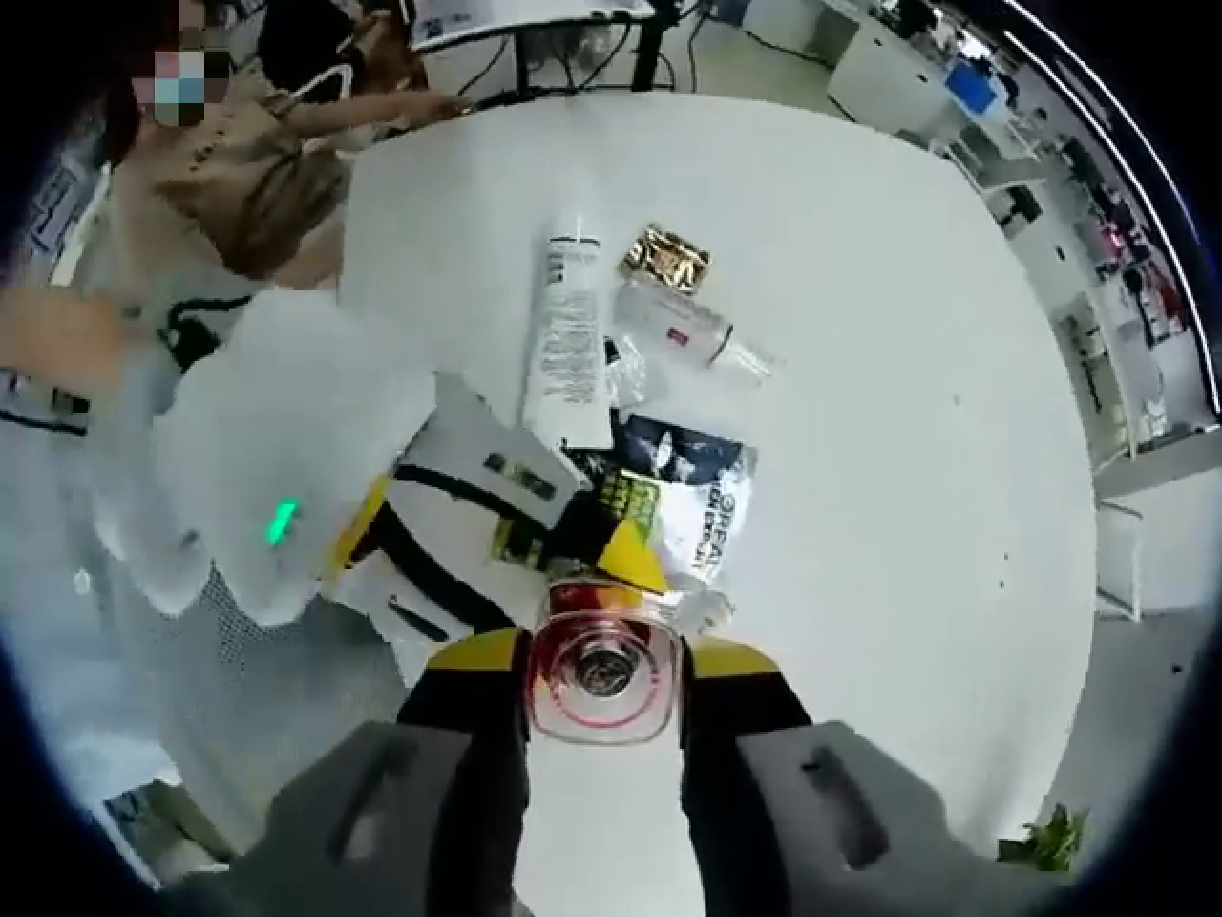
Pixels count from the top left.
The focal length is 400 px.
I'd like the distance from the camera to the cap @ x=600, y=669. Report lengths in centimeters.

Roughly 9.4 centimeters.

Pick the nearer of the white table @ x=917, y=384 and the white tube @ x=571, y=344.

The white tube.

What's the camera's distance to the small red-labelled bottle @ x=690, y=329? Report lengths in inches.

Roughly 10.4 inches.

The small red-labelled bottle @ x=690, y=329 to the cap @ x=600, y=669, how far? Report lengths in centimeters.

Roughly 23.1 centimeters.

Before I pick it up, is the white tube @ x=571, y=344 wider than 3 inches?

No.

